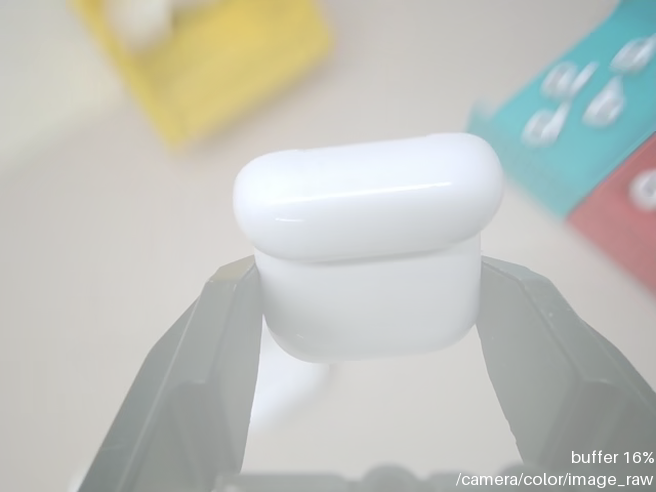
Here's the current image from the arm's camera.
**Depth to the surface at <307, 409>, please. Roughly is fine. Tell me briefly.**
About 19 centimeters from the camera.

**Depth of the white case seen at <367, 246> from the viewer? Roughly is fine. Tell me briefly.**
Looks like 8 centimeters.

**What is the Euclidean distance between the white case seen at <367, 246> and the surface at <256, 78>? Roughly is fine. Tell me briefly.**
Best guess: 19 centimeters.

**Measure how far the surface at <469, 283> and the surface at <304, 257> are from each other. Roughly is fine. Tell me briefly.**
Estimated: 4 centimeters.

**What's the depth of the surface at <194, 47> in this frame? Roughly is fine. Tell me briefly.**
30 centimeters, roughly.

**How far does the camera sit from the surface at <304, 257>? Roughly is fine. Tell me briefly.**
I'd estimate 8 centimeters.

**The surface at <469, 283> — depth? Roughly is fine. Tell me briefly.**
I'd say 9 centimeters.

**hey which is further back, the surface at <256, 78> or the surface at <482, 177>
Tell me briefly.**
I'd go with the surface at <256, 78>.

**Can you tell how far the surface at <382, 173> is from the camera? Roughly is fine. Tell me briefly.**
Roughly 8 centimeters from the viewpoint.

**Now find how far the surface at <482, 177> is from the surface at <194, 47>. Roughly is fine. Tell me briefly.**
Around 29 centimeters, point to point.

